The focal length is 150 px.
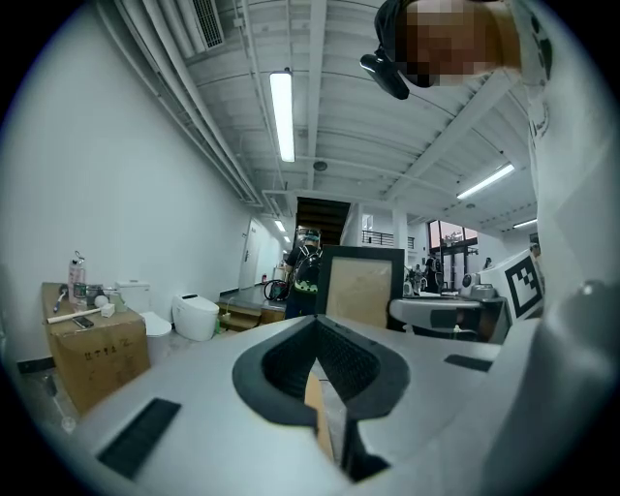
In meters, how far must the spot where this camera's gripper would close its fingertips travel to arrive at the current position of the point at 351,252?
0.100

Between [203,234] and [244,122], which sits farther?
[203,234]

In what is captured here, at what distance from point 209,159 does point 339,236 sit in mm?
3391

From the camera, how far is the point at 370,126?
1415mm

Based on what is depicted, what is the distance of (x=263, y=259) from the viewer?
4.996 metres

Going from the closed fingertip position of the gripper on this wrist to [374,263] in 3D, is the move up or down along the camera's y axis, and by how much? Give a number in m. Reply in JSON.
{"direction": "up", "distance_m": 0.031}

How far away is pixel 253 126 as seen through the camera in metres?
1.531

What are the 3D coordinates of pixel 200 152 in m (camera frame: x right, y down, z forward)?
(-1.541, -1.275, 1.514)

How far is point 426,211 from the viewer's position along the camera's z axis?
9.573 ft

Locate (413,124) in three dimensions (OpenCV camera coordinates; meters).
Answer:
(1.190, -1.437, 1.232)

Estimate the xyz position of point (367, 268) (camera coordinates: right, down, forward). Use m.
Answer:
(0.070, 0.030, 0.179)

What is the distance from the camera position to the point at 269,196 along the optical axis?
116.99 inches

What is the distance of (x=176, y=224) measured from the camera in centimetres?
139.4

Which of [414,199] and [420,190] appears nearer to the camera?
[420,190]

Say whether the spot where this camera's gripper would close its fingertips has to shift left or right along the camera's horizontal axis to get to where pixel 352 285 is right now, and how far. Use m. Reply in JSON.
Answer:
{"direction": "right", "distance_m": 0.043}

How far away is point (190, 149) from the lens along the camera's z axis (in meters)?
1.335

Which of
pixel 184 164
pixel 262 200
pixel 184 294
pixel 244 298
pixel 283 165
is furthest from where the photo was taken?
pixel 262 200

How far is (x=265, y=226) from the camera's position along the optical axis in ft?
14.961

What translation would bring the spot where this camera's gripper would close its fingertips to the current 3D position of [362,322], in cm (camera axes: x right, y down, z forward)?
(5.4, 4.2, 5.5)

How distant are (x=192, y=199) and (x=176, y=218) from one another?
364 millimetres

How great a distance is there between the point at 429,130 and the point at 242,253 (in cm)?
419.2

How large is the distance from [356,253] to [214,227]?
8.731ft

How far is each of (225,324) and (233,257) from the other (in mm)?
1554

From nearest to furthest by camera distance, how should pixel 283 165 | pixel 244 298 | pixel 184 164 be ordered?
pixel 184 164 → pixel 283 165 → pixel 244 298

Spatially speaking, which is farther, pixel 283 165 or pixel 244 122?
pixel 283 165

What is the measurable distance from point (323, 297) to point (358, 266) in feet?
0.202

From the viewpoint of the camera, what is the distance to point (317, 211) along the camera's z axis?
3403 millimetres
